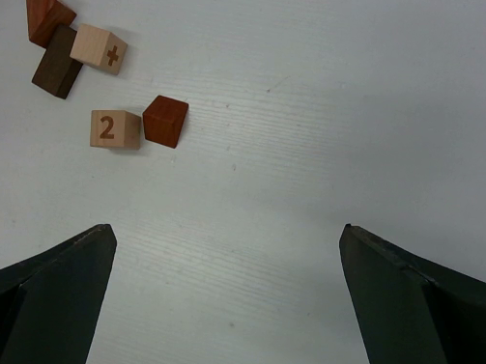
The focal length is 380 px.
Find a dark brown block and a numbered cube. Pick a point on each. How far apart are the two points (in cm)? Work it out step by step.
Dark brown block: at (164, 116), depth ~ 30.6 cm
Numbered cube: at (115, 128), depth ~ 30.3 cm
Gap in the image plane ~ 4.0 cm
Depth gap = 30.6 - 30.3 = 0.3 cm
Distance = sqrt(gap in the image plane**2 + depth gap**2) = sqrt(4.0**2 + 0.3**2) = 4.0 cm
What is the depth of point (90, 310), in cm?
12.4
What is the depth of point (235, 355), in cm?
31.5
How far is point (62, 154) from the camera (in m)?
0.35
